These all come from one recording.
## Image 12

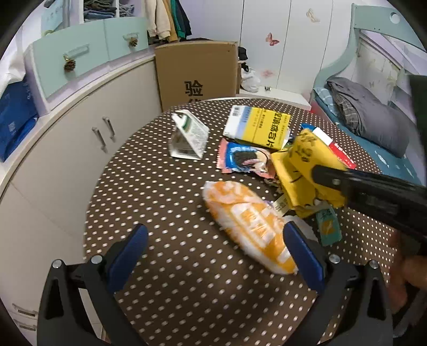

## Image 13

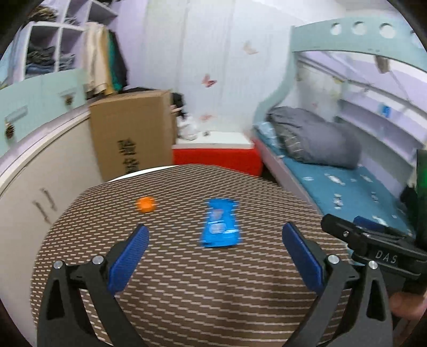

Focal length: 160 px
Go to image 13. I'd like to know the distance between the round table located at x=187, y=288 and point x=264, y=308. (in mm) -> 102mm
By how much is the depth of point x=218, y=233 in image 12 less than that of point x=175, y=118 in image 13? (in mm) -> 1039mm
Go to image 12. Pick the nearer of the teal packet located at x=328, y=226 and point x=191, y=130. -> The teal packet located at x=328, y=226
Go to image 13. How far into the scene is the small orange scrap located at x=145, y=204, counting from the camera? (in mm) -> 273mm
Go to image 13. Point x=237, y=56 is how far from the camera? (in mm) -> 1181mm
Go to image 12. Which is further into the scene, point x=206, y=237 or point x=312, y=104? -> Point x=312, y=104
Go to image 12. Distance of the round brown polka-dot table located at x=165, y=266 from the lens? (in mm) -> 141mm
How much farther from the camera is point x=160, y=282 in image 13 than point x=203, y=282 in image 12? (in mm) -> 40mm
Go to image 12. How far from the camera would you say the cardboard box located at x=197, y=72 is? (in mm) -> 748mm
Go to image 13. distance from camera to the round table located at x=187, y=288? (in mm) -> 170mm
